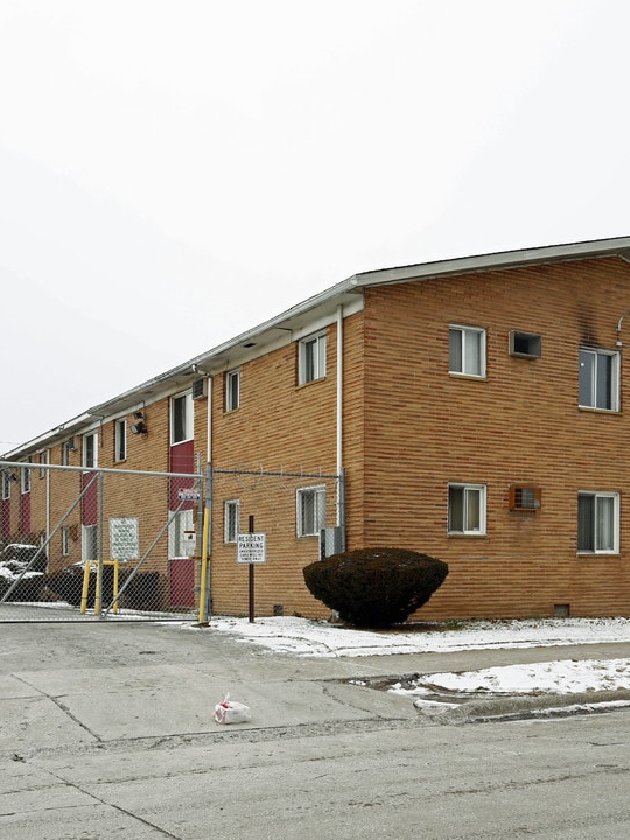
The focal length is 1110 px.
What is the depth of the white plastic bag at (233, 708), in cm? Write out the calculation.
Endpoints: (213, 711), (250, 711)
True size ≈ 32.2 cm
Size in pixels = 250 - 213 = 37 px
Depth = focal length × true size / size in pixels = 1110 × 32.2 / 37 = 966.0 cm
